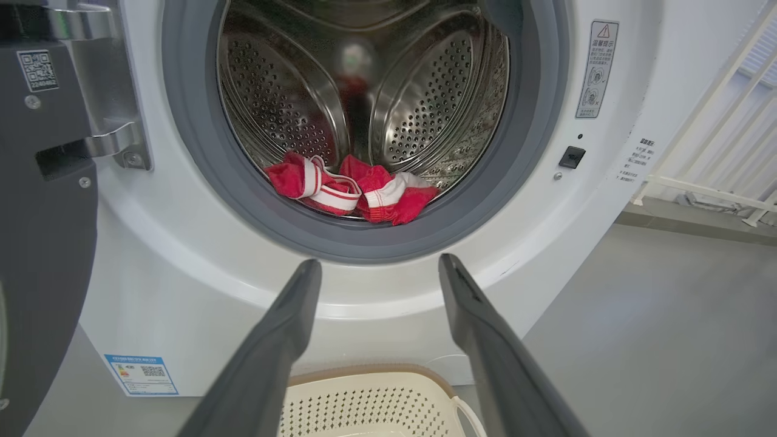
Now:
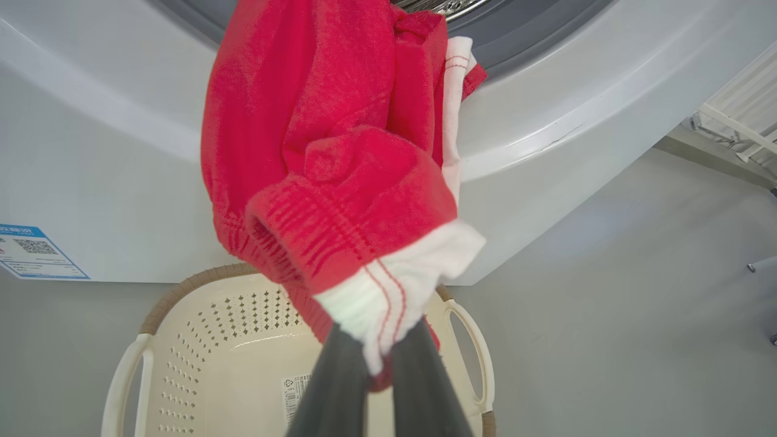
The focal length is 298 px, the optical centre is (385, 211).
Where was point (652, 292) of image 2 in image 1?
[676, 378]
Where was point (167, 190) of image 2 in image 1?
[252, 327]
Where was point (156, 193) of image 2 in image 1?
[245, 329]
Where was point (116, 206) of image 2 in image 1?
[218, 339]
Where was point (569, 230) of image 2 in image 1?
[579, 321]
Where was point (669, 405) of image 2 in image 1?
out of view
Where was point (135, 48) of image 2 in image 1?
[251, 253]
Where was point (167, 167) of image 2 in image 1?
[255, 313]
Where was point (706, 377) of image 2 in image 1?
out of view
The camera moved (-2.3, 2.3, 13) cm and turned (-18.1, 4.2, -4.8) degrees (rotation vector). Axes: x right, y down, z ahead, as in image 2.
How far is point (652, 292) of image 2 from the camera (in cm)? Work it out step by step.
Same point in image 1: (676, 378)
Lens distortion: too large to triangulate
Depth by eye ≈ 68.9 cm
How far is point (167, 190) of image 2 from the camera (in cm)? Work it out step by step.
Same point in image 1: (252, 327)
Lens distortion: small
Corrected for the turn = (252, 327) rotated by (18.1, -4.2, 4.8) degrees = (229, 218)
Disparity in x = 229 - 167 = 62 px
Pixels from centre = 229 - 385 = -156 px
Depth = (focal length · move right - pixels from centre · move ahead) / disparity = (298 · (-2.3) - (-156) · 13) / 62 = (-685.4 - (-2028)) / 62 = 1342.6 / 62 = 21.7 cm
